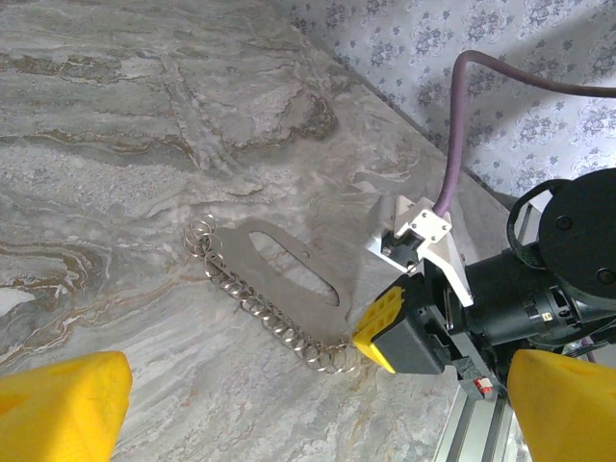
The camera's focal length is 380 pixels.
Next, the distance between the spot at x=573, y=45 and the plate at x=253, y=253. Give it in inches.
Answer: 22.0 inches.
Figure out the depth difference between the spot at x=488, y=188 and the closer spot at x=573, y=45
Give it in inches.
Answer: 6.0 inches.
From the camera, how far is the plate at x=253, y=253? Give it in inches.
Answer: 13.1 inches.
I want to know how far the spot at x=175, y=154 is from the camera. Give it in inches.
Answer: 14.2 inches.
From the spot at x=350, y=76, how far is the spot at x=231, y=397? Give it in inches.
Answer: 21.8 inches.
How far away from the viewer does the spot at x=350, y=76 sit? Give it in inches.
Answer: 25.3 inches.
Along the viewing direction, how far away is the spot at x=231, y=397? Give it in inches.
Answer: 10.0 inches.
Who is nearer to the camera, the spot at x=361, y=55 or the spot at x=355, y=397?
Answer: The spot at x=355, y=397.
